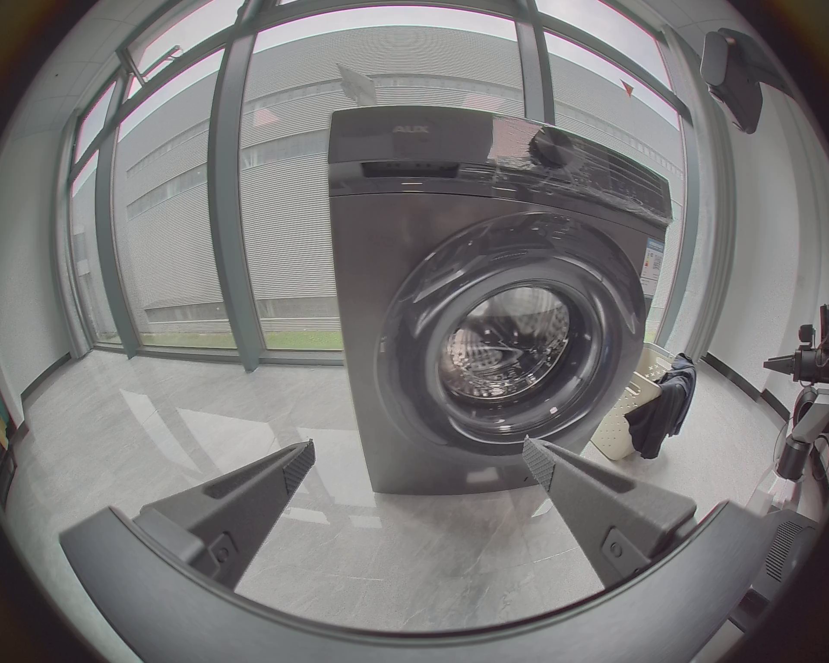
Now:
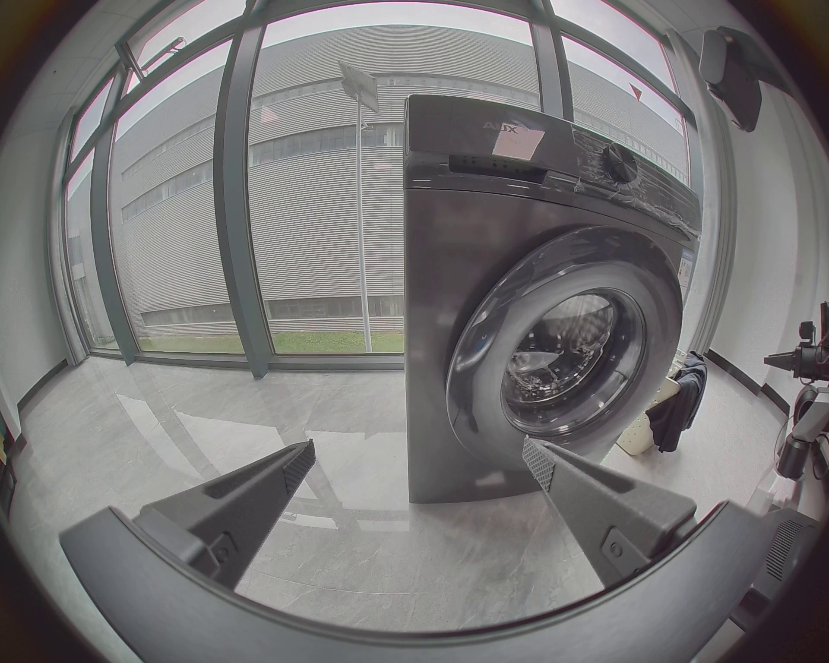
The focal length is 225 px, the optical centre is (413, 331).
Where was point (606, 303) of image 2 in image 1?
[554, 298]
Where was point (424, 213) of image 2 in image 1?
[350, 218]
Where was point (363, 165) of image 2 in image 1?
hidden
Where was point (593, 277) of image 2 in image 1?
[527, 269]
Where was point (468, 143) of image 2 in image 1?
[387, 147]
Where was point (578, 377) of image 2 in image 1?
[534, 377]
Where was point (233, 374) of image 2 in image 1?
[226, 367]
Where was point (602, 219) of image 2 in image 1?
[539, 211]
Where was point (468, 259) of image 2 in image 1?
[393, 257]
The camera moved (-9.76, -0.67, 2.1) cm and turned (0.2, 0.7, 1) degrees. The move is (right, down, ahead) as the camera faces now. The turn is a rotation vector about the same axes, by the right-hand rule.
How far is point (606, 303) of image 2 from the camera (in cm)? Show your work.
In image 1: (554, 298)
Lens distortion: too large to triangulate
Estimated depth ~ 29.9 cm
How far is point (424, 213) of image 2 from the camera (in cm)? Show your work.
In image 1: (350, 218)
Lens distortion: too large to triangulate
Estimated depth ~ 23.8 cm
